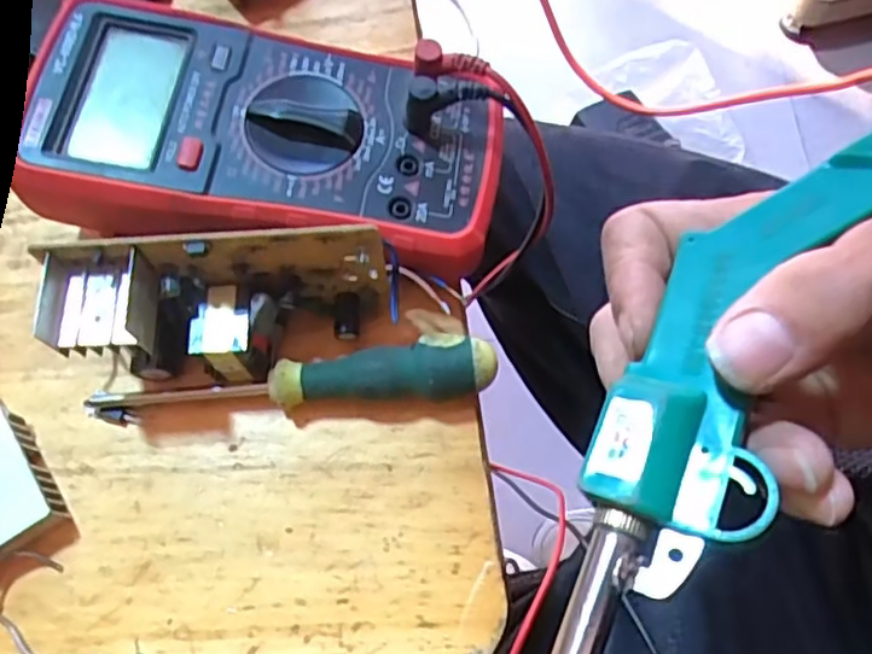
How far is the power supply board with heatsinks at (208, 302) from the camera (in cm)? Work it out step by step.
Opposite edges: (33, 313), (388, 295)
Real size parallel to the image plane: about 13.0 cm
Apparent size = sqrt((388 - 33)^2 + (313 - 295)^2) = 355 px
Focal length: about 710 px
Depth = focal length * real size / apparent size = 710 * 13.0 / 355 = 26.0 cm
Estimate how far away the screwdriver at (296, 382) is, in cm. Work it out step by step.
Opposite edges: (95, 413), (493, 348)
Real size parallel to the image plane: about 15.4 cm
Apparent size = sqrt((493 - 95)^2 + (413 - 348)^2) = 403 px
Depth = focal length * real size / apparent size = 710 * 15.4 / 403 = 27.1 cm
